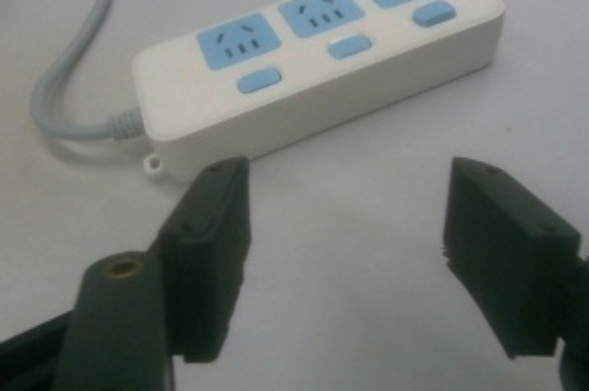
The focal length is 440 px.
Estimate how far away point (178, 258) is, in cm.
7.0
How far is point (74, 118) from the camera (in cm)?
22.9
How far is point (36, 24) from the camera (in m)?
0.298
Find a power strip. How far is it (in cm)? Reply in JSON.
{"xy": [260, 80], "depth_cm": 18.2}
